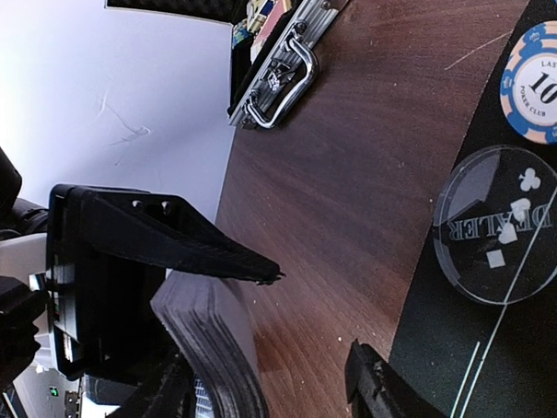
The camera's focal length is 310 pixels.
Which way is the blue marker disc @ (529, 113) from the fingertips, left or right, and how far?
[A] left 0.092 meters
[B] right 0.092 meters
[B]
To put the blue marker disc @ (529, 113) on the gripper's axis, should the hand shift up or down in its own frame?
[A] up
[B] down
[A]
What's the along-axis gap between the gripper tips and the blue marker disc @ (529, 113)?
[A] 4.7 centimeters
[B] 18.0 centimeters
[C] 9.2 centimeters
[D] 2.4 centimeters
[D]
